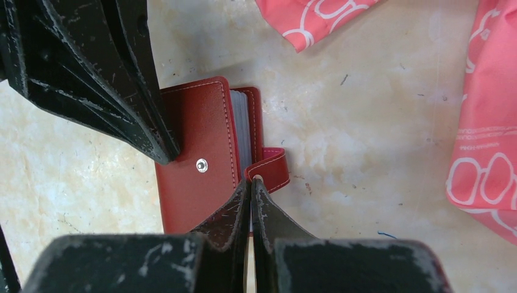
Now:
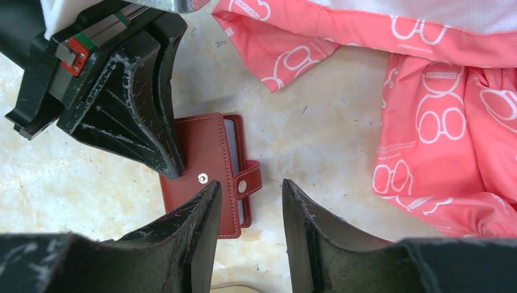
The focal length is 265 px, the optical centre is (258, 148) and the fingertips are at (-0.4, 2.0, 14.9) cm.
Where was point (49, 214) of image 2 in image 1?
[49, 200]
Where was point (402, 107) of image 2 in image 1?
[505, 65]
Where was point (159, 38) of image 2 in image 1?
out of view
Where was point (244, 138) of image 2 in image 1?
[261, 118]
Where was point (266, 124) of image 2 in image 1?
[291, 99]
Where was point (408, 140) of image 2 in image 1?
[512, 122]
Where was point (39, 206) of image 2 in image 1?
[41, 190]
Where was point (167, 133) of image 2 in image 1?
[146, 97]
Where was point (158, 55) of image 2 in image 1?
out of view
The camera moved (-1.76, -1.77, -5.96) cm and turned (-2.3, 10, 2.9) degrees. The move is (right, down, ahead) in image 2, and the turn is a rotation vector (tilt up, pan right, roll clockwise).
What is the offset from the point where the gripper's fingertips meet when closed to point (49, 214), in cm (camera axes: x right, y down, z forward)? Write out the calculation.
Match in image 1: (49, 200)
Lens distortion: small
Corrected for the turn = (49, 200) rotated by (2.3, -10, -2.9) degrees = (-33, 211)
Disparity in x = -33 - 49 = -82 px
Pixels from centre = -33 - 258 = -291 px
Depth = (focal length × move right - pixels from centre × move ahead) / disparity = (265 × (-1.76) - (-291) × (-5.96)) / (-82) = (-466.4 - 1734.36) / (-82) = -2200.76 / (-82) = 26.8 cm
Right of the camera ≈ -21.6 cm
Down from the camera ≈ 6.8 cm
From the fingertips = (right, down, depth) - fingertips = (-21.6, 6.8, 26.8) - (-0.4, 2.0, 14.9) = (-21.2, 4.8, 11.9) cm
If I closed now, would that point be between the fingertips? no
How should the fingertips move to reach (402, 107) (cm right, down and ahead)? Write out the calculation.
Match in image 1: (505, 65)
Lens distortion: small
Corrected for the turn = (505, 65) rotated by (2.3, -10, -2.9) degrees = (428, 55)
Disparity in y = 55 - 107 = -52 px
Pixels from centre = 55 - 148 = -93 px
Depth = (focal length × move down - pixels from centre × move ahead) / disparity = (265 × (-1.77) - (-93) × (-5.96)) / (-52) = (-469.05 - 554.28) / (-52) = -1023.33 / (-52) = 19.7 cm
Right of the camera = (x - centre x) × depth / focal length = (402 - 258) × 19.7 / 265 = 10.7 cm
Down from the camera = (y - centre y) × depth / focal length = (107 - 148) × 19.7 / 265 = -3.0 cm
From the fingertips = (right, down, depth) - fingertips = (10.7, -3.0, 19.7) - (-0.4, 2.0, 14.9) = (11.1, -5.0, 4.8) cm
If I closed now, would that point be between the fingertips? no
